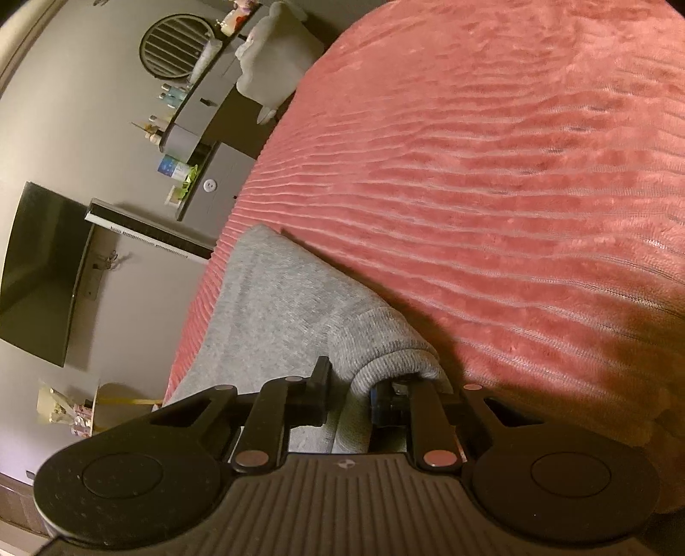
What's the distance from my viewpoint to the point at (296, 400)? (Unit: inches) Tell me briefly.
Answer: Seen from the camera, the point at (296, 400) lies at a depth of 3.6 in.
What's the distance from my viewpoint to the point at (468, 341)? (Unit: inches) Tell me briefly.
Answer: Seen from the camera, the point at (468, 341) lies at a depth of 5.8 in.
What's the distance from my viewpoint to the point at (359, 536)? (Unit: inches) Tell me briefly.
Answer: Seen from the camera, the point at (359, 536) lies at a depth of 1.5 in.
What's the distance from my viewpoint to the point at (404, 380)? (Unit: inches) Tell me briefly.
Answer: Seen from the camera, the point at (404, 380) lies at a depth of 4.1 in.
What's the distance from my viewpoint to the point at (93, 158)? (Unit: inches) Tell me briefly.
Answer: Seen from the camera, the point at (93, 158) lies at a depth of 49.9 in.
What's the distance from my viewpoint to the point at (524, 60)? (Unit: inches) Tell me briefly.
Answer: Seen from the camera, the point at (524, 60) lies at a depth of 6.1 in.
